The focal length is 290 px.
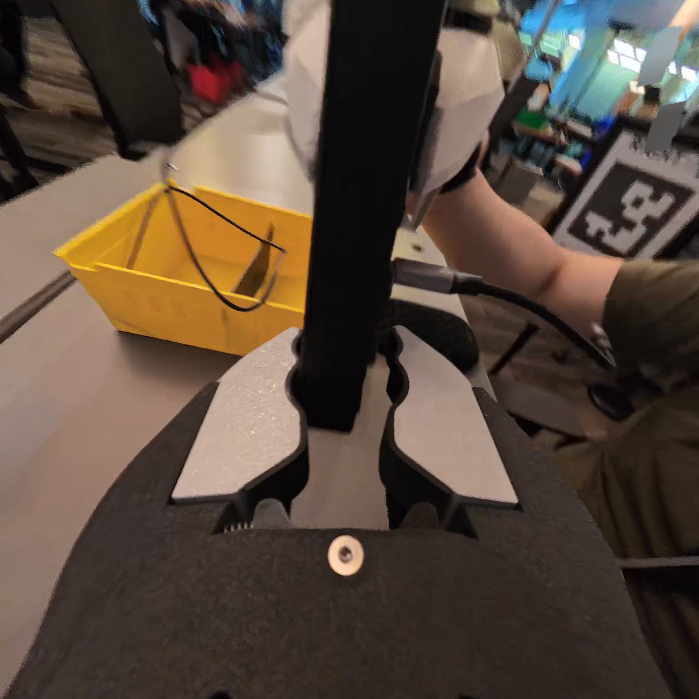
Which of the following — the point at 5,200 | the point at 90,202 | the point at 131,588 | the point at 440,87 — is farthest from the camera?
the point at 5,200

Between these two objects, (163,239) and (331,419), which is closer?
(331,419)

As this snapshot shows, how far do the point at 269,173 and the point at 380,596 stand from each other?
1008mm

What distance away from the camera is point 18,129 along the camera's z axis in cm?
206.5

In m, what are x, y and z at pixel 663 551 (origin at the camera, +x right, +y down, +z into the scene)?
(0.294, 0.189, 0.275)

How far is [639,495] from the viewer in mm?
305

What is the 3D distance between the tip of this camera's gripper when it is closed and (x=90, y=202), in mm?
614

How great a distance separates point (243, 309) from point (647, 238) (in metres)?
0.78

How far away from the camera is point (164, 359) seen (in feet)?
1.09

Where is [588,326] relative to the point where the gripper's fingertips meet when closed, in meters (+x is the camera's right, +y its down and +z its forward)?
(0.280, -0.019, 0.199)

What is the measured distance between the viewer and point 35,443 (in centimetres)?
24.8

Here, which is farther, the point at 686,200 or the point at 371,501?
the point at 686,200

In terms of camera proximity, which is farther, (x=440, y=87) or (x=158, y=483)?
(x=440, y=87)

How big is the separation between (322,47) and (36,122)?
11.659ft

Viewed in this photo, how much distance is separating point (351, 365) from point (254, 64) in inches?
256.93

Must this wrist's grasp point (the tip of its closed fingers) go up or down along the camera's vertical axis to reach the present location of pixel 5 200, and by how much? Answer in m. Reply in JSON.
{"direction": "up", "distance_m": 0.700}

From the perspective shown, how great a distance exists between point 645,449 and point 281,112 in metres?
1.72

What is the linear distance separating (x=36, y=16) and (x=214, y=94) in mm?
2492

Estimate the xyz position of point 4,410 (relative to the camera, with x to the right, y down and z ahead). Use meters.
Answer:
(-0.305, 0.054, 0.260)

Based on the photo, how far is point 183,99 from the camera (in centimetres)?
340.1

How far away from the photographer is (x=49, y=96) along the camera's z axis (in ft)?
8.43

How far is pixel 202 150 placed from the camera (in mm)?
849

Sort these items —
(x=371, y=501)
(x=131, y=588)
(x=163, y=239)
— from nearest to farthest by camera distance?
1. (x=131, y=588)
2. (x=371, y=501)
3. (x=163, y=239)

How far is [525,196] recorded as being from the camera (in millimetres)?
3811

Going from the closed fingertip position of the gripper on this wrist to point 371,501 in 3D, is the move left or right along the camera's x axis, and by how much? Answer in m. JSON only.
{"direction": "right", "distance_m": 0.022}

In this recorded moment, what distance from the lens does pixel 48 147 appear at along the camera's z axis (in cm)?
200.4

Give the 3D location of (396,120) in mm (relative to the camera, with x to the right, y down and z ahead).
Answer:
(10, -50, 64)
